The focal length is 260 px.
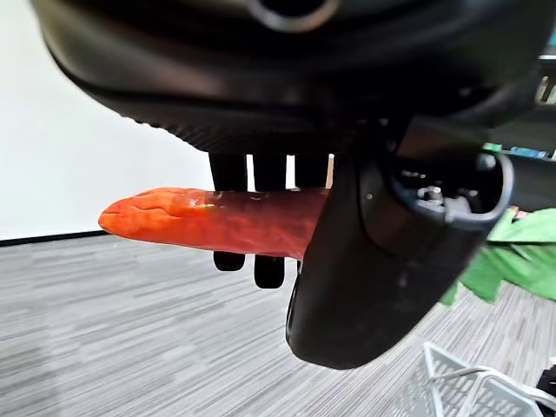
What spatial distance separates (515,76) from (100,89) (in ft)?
0.253

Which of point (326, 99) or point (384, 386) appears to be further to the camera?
point (384, 386)

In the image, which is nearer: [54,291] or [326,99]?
[326,99]

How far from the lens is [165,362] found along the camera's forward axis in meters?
0.901

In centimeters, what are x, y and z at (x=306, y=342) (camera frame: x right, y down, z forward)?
(0.4, 4.0, 8.5)

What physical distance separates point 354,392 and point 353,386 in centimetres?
2.2

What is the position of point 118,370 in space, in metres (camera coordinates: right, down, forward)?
(-0.563, 0.484, 0.844)

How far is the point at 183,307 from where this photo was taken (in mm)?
1179

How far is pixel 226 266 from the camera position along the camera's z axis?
135mm

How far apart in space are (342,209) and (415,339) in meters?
1.461

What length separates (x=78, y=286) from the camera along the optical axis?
3.822ft

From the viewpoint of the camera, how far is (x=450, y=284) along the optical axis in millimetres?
61

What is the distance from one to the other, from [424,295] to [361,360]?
3.6 centimetres

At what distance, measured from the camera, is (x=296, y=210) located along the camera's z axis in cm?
10.1

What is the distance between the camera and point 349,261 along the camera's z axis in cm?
6.3

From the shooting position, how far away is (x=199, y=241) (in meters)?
0.116
